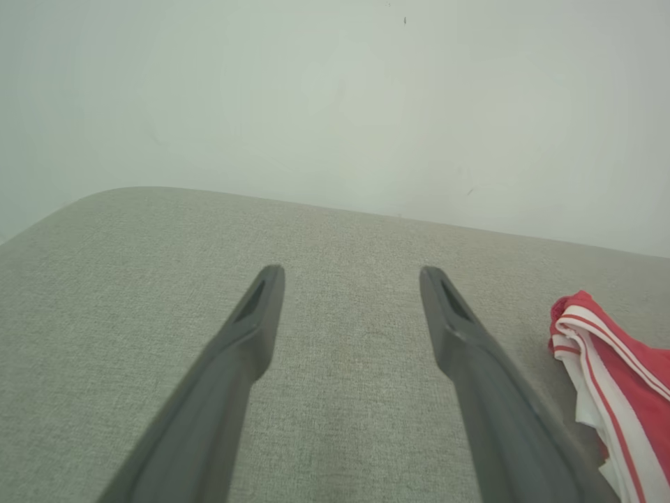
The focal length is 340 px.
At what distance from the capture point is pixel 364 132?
0.582 meters

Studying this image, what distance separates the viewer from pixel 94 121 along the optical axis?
57.4 cm

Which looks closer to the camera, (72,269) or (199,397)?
(199,397)

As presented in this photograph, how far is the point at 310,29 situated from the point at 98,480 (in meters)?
0.576

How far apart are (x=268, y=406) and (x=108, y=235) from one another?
0.256m

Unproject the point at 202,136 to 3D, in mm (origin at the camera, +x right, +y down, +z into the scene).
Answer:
(-227, -197, 586)

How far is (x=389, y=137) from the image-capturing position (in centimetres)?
58.6

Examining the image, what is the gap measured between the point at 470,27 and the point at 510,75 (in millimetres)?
98

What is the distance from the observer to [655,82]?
0.527 m

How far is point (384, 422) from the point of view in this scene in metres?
0.193

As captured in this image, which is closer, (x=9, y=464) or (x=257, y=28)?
(x=9, y=464)

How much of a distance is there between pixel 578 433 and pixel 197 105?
0.633 m

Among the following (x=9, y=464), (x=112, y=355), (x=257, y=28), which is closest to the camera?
(x=9, y=464)

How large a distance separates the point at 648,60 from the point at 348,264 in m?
0.610

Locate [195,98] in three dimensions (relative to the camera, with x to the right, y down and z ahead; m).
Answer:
(-0.226, -0.249, 0.558)

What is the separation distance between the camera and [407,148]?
59.3 cm

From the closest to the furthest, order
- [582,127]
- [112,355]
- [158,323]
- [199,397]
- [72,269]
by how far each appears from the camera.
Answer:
[199,397] < [112,355] < [158,323] < [72,269] < [582,127]

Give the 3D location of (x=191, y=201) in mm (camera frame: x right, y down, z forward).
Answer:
(-177, -62, 421)

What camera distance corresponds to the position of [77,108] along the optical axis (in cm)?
56.4

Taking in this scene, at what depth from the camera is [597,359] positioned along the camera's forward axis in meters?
0.204

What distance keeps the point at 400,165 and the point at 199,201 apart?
35.1cm

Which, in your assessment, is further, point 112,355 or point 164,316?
point 164,316

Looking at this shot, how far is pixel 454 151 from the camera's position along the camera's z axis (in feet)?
1.949
